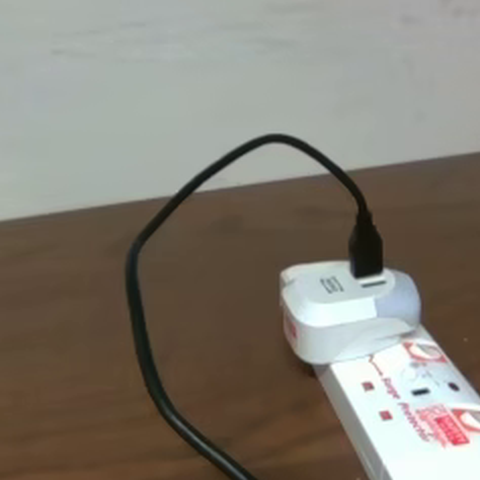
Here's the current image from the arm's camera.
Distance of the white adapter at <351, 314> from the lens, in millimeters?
338 millimeters
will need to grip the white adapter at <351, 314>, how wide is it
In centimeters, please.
5.0 centimeters
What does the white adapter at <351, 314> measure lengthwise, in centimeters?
7.0 centimeters
